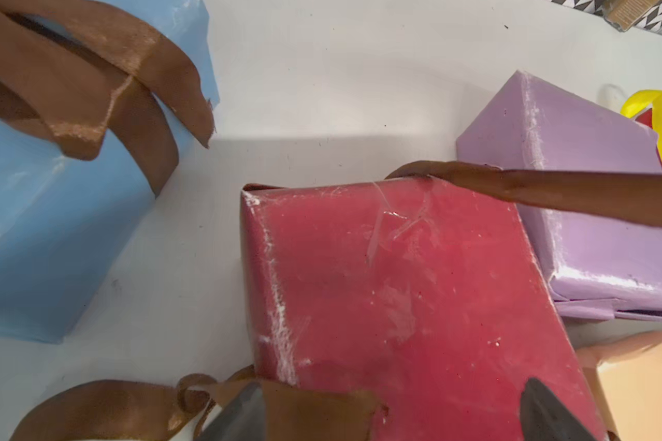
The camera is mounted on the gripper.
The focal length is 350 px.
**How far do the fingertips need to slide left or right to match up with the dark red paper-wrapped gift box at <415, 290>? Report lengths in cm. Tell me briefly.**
From here, 1.9 centimetres right.

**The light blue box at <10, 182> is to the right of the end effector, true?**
nope

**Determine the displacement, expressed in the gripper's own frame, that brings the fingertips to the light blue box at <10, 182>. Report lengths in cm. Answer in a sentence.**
Shift 10.3 centimetres left, 4.3 centimetres up and 2.8 centimetres forward.

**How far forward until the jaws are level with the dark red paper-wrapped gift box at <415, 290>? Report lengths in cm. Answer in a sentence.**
It's 3.9 centimetres.

